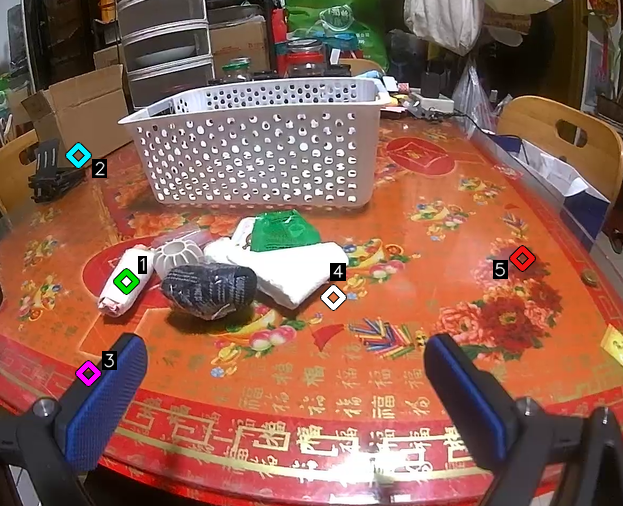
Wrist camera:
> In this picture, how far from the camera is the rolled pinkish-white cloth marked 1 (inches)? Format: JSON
{"result_in": 9.4}
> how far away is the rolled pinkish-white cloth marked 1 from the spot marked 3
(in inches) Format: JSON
{"result_in": 7.3}
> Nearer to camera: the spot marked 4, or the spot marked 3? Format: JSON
{"result": "spot marked 3"}
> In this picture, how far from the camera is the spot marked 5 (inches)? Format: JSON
{"result_in": 11.1}
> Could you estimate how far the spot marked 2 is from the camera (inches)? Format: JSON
{"result_in": 20.7}
